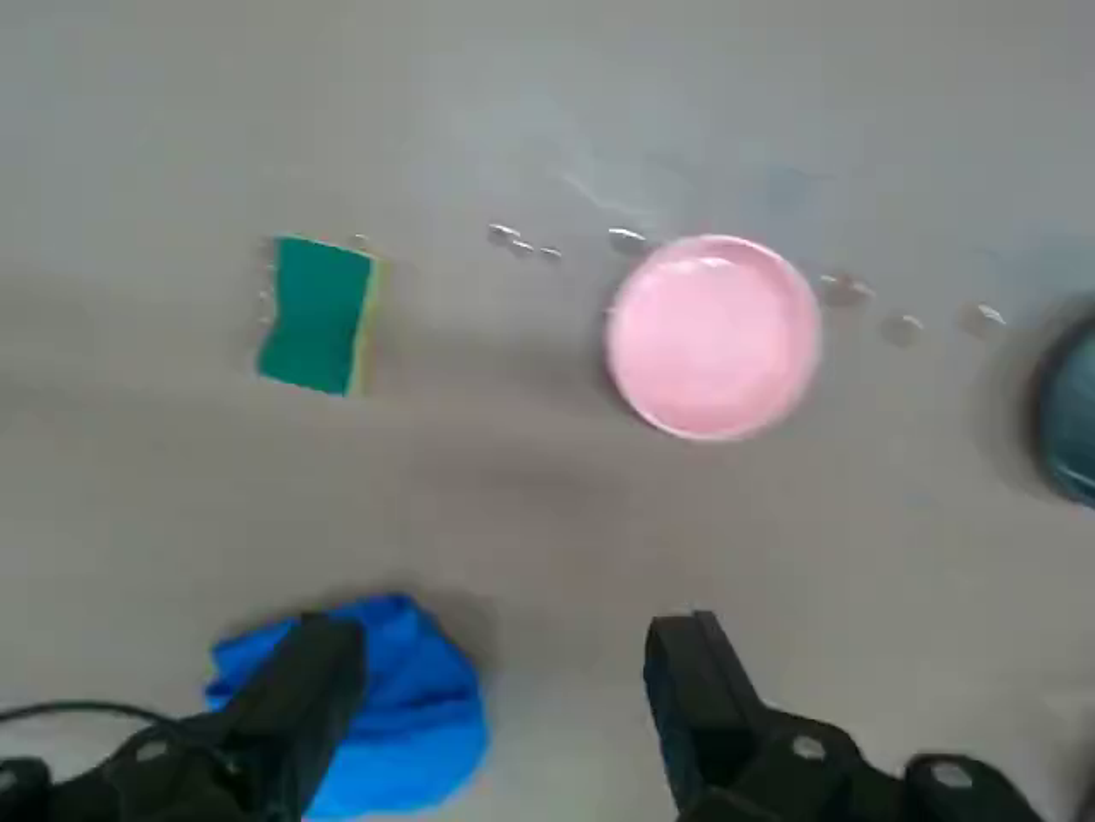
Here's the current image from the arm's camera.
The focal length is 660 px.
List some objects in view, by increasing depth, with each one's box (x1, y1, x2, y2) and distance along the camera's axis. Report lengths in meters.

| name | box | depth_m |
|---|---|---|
| pink plate | [606, 235, 820, 440] | 0.471 |
| green sponge | [257, 236, 385, 396] | 0.476 |
| blue cloth | [205, 594, 489, 819] | 0.526 |

